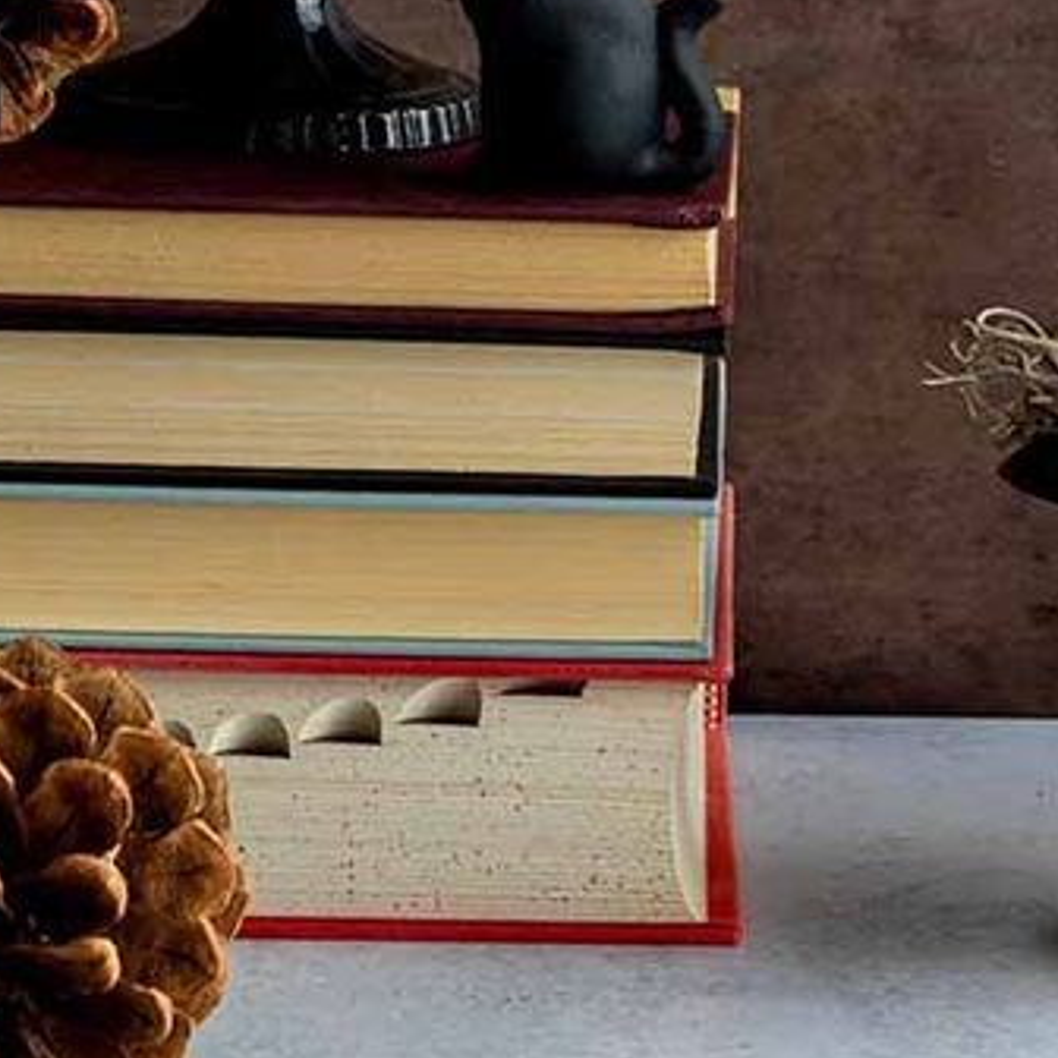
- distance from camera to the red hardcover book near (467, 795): 1169 mm
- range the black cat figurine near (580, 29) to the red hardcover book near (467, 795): 149 mm
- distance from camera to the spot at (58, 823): 1041 mm
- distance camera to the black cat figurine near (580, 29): 1171 mm
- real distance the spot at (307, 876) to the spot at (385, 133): 147 mm
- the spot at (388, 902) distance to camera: 1173 mm
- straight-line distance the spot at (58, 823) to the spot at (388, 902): 144 mm
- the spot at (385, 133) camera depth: 1209 mm
